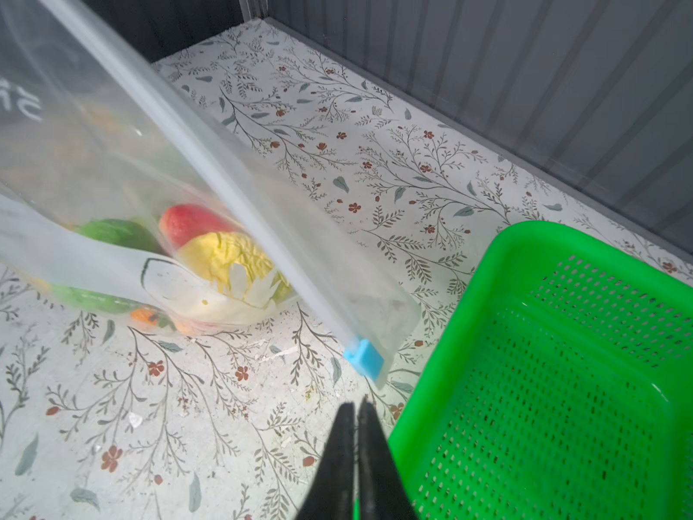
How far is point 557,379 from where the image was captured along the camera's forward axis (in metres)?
0.301

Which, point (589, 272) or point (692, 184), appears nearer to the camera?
point (589, 272)

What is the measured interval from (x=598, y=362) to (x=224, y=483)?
39.3 cm

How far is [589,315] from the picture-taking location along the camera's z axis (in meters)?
0.301

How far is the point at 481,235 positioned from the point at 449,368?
22.5 centimetres

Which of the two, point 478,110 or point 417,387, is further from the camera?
point 478,110

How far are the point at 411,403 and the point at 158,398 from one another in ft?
0.815

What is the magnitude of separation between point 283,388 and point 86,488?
0.176 m

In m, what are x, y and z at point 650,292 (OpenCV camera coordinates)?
(0.274, 0.027, 0.252)

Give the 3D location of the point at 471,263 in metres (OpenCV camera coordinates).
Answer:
(0.160, 0.004, 0.368)

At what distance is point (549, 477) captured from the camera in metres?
0.263

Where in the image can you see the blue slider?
[364,358]

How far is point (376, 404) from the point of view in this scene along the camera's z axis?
0.294 meters

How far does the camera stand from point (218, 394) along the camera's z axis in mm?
298

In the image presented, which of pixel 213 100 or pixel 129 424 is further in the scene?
pixel 213 100

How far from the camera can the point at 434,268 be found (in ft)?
1.199

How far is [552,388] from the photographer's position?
0.975 ft

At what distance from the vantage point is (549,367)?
1.007 feet
